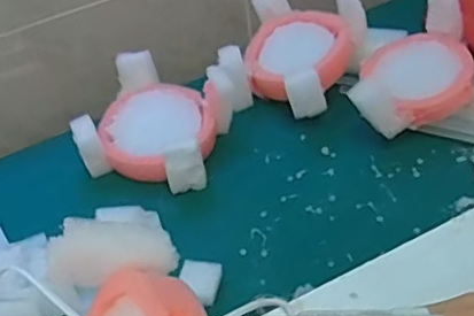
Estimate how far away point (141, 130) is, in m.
0.562
